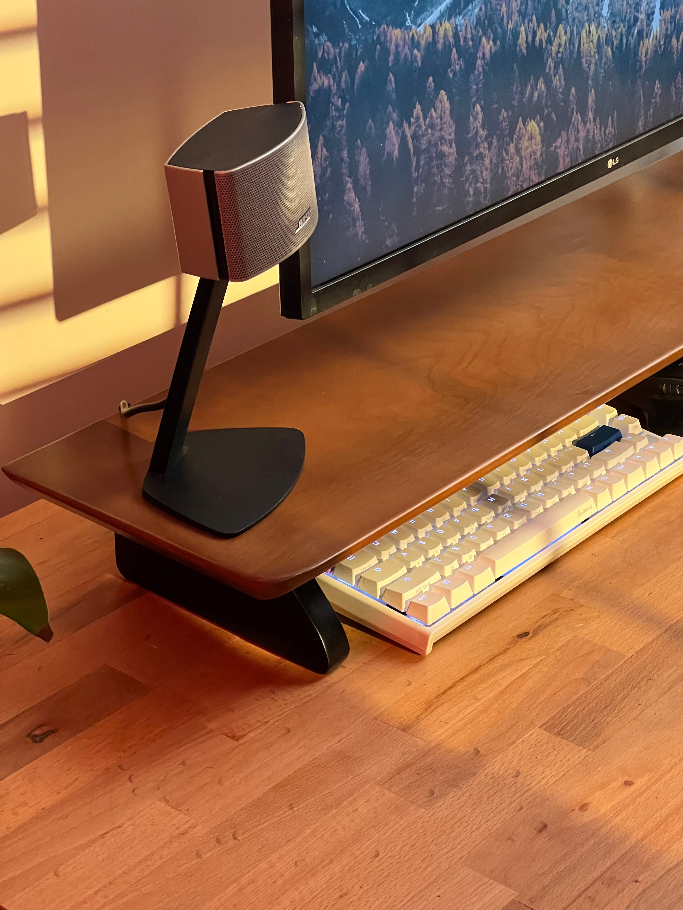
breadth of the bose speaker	4.0 inches
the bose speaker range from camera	33.5 inches
